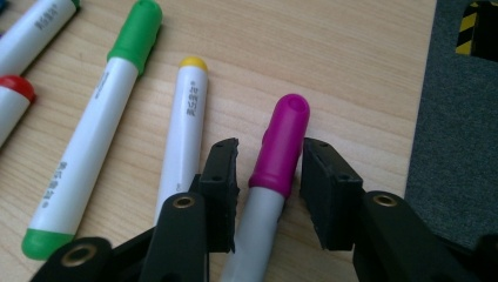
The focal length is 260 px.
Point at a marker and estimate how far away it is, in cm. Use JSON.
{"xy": [58, 215], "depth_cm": 10.1}
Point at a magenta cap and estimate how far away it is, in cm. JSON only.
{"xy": [271, 176], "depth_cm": 10.2}
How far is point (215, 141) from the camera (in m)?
0.12
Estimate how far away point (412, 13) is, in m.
0.16
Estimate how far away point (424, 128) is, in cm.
88.6
